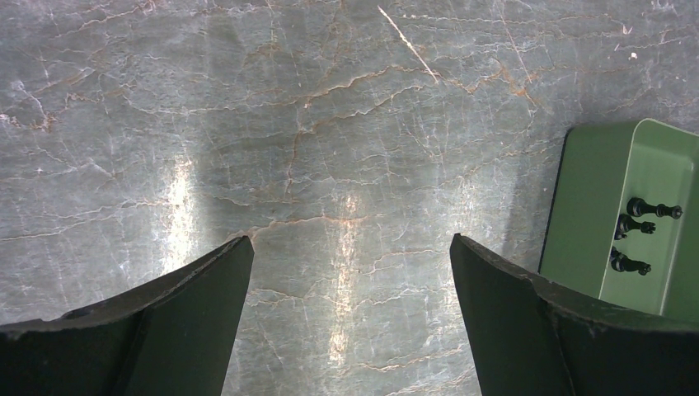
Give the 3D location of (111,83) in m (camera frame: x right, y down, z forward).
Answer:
(-0.141, -0.066, 0.204)

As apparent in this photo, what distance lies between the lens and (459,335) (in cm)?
30.0

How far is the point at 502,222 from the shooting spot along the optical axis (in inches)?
11.86

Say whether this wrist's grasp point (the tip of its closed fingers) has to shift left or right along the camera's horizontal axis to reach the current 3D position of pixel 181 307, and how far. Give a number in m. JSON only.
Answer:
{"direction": "left", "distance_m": 0.041}

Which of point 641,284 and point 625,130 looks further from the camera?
point 641,284

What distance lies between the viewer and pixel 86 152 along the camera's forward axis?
0.204m

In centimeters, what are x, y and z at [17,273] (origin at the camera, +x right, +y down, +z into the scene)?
(-19.1, 4.2, 20.0)

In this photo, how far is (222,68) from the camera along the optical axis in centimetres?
22.1

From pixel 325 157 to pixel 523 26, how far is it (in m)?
0.197

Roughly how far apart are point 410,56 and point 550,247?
203mm

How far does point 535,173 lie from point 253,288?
9.78 inches

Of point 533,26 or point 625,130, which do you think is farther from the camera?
point 533,26

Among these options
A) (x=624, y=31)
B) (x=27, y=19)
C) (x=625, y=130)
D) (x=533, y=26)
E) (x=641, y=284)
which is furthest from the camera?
(x=641, y=284)

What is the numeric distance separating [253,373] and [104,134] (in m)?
0.182

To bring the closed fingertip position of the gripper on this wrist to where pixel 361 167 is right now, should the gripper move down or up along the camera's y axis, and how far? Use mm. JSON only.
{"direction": "up", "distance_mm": 41}

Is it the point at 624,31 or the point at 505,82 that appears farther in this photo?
the point at 624,31

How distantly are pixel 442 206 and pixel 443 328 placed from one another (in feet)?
0.336

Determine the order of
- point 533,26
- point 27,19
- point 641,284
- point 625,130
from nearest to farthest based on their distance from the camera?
1. point 27,19
2. point 625,130
3. point 533,26
4. point 641,284

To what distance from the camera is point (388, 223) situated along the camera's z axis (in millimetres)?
268

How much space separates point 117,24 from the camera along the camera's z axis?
0.661ft

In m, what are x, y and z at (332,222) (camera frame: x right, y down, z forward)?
(-0.016, 0.017, 0.255)

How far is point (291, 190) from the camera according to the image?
0.243 metres

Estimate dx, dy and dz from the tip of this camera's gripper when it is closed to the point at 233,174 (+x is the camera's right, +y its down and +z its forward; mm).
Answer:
(-77, -34, 81)

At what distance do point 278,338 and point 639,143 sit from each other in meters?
0.369

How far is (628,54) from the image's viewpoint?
0.326 m

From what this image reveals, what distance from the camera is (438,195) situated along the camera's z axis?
0.279m

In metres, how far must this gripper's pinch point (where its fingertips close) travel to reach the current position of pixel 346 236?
0.110
